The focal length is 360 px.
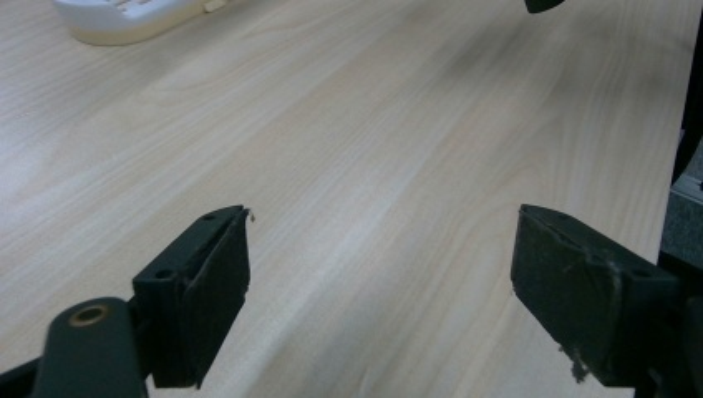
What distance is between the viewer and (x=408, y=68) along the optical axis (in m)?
0.23

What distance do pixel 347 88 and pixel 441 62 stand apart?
7.2cm

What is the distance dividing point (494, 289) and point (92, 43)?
26.8cm

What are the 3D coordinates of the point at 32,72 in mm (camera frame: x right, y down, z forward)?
(-182, -72, 204)

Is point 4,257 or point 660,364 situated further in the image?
point 4,257

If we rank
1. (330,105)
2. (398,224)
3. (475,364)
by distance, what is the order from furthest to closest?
1. (330,105)
2. (398,224)
3. (475,364)

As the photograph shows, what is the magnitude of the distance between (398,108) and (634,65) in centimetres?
18.4

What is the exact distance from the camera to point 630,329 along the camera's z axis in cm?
6.2

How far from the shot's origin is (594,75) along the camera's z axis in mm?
242

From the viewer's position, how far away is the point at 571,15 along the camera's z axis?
0.951 feet

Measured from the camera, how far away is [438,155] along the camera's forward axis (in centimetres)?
18.7

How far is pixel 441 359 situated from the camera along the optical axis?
128 millimetres

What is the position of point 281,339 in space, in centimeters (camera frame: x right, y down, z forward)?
(-2.5, 5.0, 12.8)

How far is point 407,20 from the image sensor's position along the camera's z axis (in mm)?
268

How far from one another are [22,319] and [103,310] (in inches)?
3.96

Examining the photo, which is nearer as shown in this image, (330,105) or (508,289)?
(508,289)

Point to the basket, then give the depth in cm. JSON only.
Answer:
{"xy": [125, 20], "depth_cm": 21.6}

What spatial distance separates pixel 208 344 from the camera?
0.237 feet
